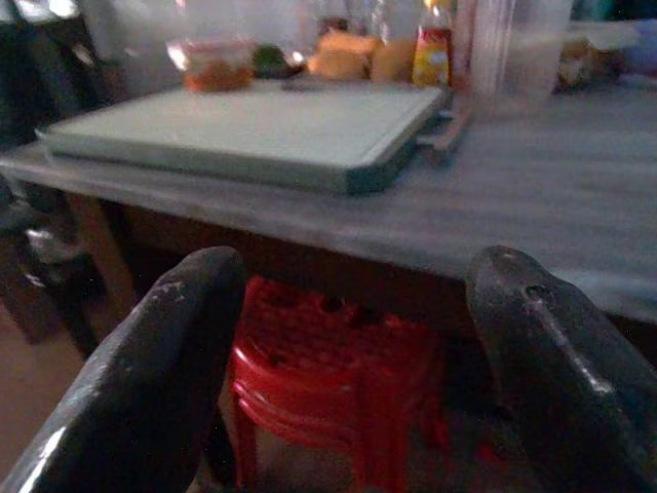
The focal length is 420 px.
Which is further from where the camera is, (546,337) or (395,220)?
(395,220)

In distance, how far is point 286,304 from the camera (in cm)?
60.5

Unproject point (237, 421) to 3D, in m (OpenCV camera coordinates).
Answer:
(-0.155, 0.281, 0.663)

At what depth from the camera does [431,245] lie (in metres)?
0.25

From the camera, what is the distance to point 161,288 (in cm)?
7.3

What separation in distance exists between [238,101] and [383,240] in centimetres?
33.5

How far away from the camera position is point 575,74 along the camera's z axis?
519mm

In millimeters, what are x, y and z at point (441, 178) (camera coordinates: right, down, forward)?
(84, -53, 326)

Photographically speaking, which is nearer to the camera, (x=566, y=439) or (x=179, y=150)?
(x=566, y=439)

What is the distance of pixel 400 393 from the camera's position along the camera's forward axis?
1.669ft

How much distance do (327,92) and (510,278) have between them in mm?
474

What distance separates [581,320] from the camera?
6.6cm

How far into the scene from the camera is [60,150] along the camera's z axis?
1.372 ft

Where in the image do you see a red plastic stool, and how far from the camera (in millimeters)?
(329,390), 505 millimeters

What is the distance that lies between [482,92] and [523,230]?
269 millimetres

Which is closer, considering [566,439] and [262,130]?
[566,439]

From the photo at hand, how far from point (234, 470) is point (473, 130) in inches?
29.29

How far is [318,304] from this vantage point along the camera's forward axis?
1.962 feet
